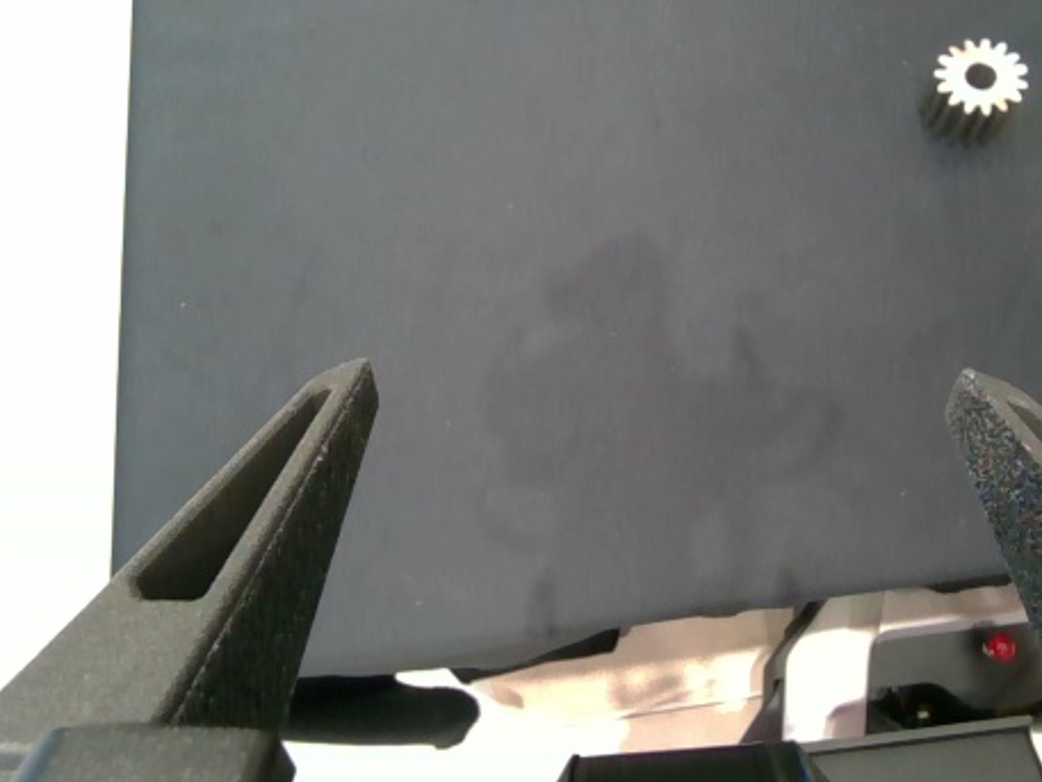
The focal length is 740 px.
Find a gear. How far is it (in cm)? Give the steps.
Pixel: (974, 99)
Edges: (936, 77), (1015, 104)
Apparent span = sqrt((1015 - 936)**2 + (104 - 77)**2) = 83 px
True span ~ 3.9 cm
Distance from the camera = focal length * true span / apparent span = 740 * 3.9 / 83 = 34.8 cm
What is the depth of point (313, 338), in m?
0.370
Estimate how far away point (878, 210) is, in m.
0.365
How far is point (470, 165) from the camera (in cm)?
38.8
